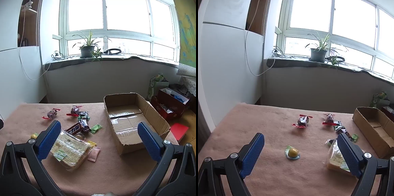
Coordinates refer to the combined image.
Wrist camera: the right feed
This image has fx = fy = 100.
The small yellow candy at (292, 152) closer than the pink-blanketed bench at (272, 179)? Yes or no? No
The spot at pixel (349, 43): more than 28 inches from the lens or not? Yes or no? Yes
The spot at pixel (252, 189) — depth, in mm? 148 millimetres
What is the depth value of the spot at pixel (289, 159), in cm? 24.3 centimetres
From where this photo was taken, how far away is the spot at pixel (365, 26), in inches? 47.4 inches
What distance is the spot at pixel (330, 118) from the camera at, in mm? 384 millimetres
